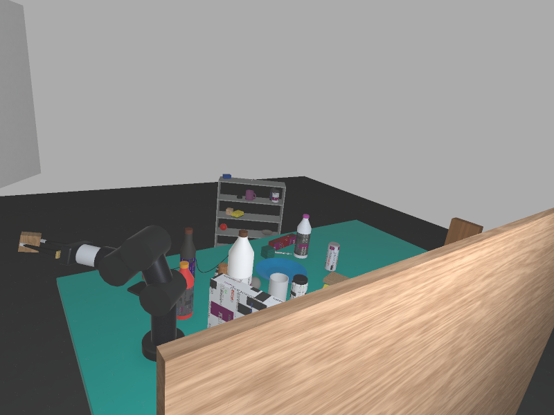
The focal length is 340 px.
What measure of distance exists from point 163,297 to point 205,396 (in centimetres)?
65.4

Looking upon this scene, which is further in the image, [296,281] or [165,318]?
[296,281]

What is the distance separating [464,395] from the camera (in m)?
0.911

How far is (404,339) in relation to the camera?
0.542 metres

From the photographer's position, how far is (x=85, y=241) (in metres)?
1.024

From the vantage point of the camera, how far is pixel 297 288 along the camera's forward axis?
4.054 feet

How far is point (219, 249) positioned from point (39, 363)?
1.380 metres

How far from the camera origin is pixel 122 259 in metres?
0.896

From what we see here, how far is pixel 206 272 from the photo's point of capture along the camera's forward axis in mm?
1473

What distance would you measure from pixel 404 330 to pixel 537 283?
2.544 ft

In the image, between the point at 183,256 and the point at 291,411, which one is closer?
the point at 291,411

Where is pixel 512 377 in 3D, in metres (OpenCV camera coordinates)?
(0.904, 0.655, 1.303)

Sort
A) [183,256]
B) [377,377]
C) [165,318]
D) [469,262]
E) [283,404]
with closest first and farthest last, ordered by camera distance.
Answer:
[283,404] < [377,377] < [469,262] < [165,318] < [183,256]

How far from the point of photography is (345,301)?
0.397 metres

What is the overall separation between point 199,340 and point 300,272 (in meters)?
1.269

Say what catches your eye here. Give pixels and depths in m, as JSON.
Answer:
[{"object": "block", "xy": [29, 241], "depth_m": 0.977}, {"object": "can", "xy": [332, 256], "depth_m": 1.580}, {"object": "mug", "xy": [278, 287], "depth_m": 1.265}, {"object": "plate", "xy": [280, 267], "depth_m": 1.583}]

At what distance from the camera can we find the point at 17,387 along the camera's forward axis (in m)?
1.856

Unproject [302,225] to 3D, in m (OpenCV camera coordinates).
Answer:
(0.124, 0.090, 1.663)
